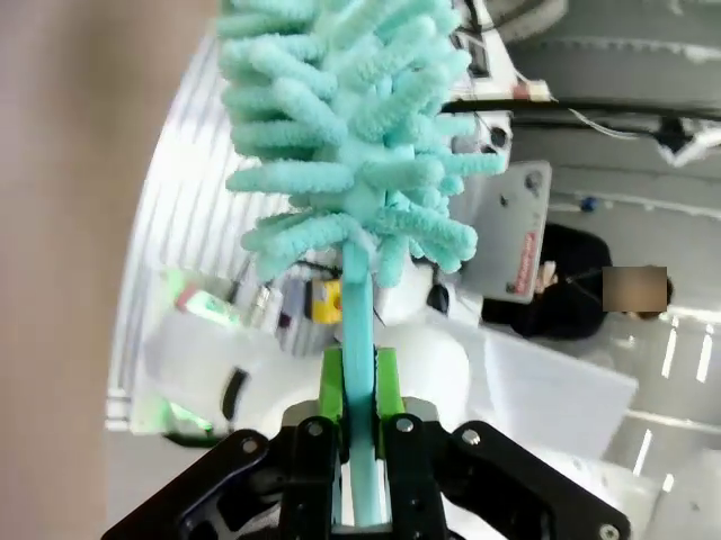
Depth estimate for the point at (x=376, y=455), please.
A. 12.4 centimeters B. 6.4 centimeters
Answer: A. 12.4 centimeters
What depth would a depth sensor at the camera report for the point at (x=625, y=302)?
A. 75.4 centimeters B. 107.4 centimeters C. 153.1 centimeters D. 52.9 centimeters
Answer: C. 153.1 centimeters
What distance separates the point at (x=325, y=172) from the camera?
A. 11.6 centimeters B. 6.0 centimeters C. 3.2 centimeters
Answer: A. 11.6 centimeters
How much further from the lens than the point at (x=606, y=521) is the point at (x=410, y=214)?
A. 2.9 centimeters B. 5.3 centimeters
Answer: B. 5.3 centimeters
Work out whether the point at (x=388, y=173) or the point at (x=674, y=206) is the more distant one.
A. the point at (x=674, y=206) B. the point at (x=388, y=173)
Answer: A. the point at (x=674, y=206)
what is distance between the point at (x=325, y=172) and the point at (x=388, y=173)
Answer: 1.8 centimeters.
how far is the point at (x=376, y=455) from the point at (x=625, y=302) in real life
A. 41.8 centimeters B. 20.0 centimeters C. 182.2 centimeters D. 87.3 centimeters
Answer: C. 182.2 centimeters
